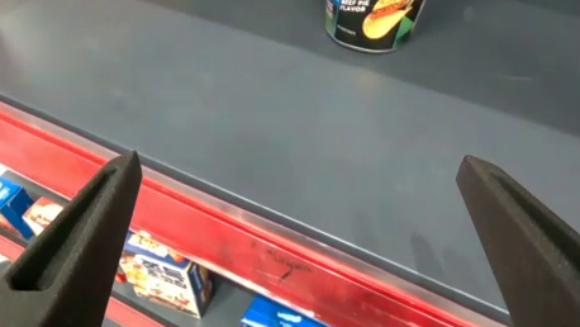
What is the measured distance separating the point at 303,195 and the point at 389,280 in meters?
0.068

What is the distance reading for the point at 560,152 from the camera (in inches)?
11.46

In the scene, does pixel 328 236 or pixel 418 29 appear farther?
pixel 418 29

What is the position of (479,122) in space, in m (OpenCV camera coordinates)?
(0.135, -0.029, 0.302)

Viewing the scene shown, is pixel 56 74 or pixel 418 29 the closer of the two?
pixel 56 74

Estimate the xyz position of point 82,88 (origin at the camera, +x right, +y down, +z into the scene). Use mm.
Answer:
(-146, -53, 289)

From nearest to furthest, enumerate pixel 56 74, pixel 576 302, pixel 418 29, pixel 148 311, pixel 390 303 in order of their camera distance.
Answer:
pixel 576 302
pixel 390 303
pixel 56 74
pixel 418 29
pixel 148 311

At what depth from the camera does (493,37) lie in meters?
0.370

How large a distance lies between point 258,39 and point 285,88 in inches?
2.34

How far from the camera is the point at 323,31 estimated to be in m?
0.352

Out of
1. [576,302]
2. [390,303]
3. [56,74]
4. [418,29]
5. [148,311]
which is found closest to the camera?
[576,302]

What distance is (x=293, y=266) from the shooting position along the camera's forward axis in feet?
0.810

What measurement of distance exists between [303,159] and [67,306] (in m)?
0.200

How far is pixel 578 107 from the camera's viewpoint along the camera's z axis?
1.062ft

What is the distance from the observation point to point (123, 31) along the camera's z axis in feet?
1.090

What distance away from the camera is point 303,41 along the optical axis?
1.122 ft

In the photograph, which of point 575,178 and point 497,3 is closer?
point 575,178

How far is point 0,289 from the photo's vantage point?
0.236 feet

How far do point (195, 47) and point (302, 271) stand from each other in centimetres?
19.3

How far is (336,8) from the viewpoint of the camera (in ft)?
1.027

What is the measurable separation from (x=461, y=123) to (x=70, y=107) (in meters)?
0.272

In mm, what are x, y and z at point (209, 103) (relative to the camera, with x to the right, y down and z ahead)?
(-56, -42, 290)

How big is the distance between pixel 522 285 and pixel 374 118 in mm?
209
